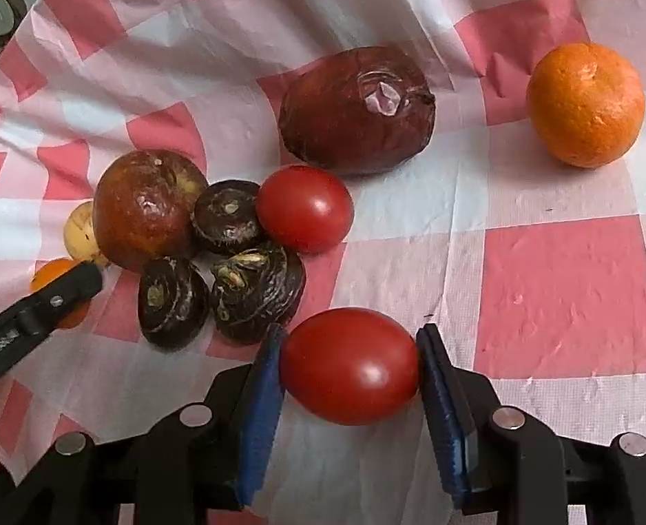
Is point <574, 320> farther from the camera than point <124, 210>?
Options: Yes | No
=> No
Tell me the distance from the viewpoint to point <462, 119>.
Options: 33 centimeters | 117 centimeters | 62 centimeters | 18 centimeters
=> 18 centimeters
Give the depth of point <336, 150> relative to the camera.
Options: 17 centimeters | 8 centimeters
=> 17 centimeters
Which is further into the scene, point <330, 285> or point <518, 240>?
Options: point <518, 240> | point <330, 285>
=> point <330, 285>
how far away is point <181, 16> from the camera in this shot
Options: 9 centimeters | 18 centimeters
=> 18 centimeters
